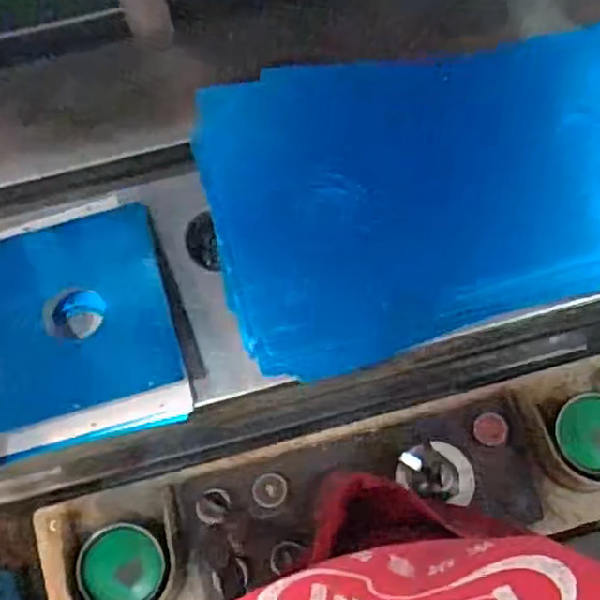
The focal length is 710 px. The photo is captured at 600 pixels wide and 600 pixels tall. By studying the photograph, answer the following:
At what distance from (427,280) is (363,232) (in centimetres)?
5.5

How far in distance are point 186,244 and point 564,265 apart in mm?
268

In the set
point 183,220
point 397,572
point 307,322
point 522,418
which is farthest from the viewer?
point 522,418

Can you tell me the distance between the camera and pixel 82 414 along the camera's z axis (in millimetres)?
489

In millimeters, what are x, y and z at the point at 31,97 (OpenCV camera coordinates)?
(-195, -144, 557)

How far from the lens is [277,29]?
1.854ft

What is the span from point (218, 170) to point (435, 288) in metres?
0.163

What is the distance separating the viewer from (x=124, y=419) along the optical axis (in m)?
0.485

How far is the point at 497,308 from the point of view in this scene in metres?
0.508

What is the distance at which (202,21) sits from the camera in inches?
21.92

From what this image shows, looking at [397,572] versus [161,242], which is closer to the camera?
[397,572]

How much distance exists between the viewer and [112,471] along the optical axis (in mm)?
732

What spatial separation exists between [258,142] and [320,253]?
8.0cm

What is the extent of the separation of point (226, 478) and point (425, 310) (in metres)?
0.236

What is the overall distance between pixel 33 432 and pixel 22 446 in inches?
0.45

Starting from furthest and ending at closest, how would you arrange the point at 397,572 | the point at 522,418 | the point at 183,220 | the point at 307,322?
the point at 522,418
the point at 183,220
the point at 307,322
the point at 397,572

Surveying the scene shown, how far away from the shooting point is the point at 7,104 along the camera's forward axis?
55.6 centimetres

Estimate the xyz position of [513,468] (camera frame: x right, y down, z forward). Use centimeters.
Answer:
(18.1, 14.3, 58.3)

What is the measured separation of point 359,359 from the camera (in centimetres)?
48.2

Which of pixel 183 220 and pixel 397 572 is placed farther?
pixel 183 220

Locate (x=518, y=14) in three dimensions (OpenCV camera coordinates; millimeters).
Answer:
(169, -216, 574)

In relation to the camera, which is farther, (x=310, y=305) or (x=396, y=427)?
(x=396, y=427)

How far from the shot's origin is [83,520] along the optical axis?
0.600 meters
